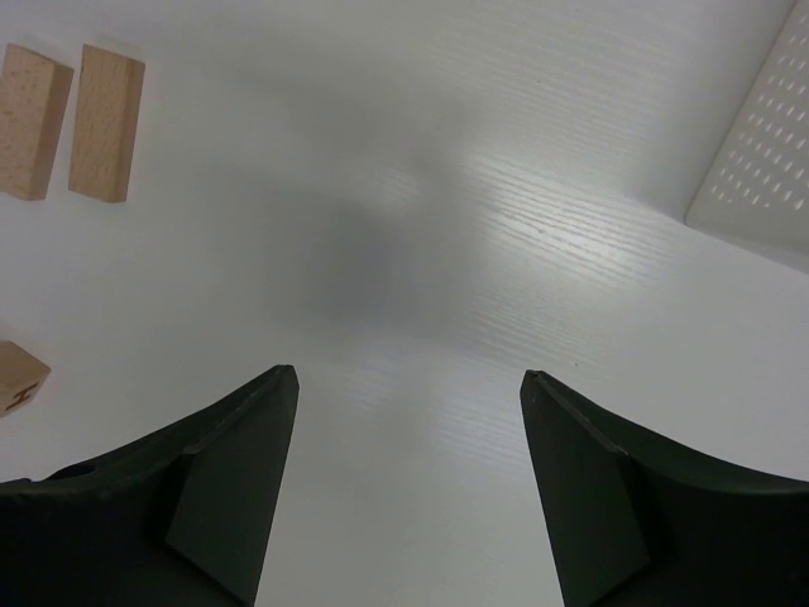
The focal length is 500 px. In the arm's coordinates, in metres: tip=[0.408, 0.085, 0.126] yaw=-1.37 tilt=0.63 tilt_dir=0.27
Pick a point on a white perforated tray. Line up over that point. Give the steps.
White perforated tray: pixel (751, 201)
Spot straight below the gripper: (418, 293)
Gap right in the picture: about 0.147 m
Gap up in the picture: about 0.051 m
Picture right, in the arm's axes = (cos(yaw), sin(yaw)) = (cos(-1.37), sin(-1.37)) = (0.199, -0.980)
Picture up, in the arm's axes = (-sin(yaw), cos(yaw)) = (0.980, 0.199)
Move = gap right * picture right + gap up * picture up = 0.147 * (0.199, -0.980) + 0.051 * (0.980, 0.199) = (0.079, -0.134) m
Goal = tip + move = (0.408, 0.085) + (0.079, -0.134) = (0.487, -0.049) m
Distance to move = sqrt(0.079^2 + (-0.134)^2) = 0.156 m
Lined up to begin with (within 0.02 m)? 0.156 >= 0.02, so no
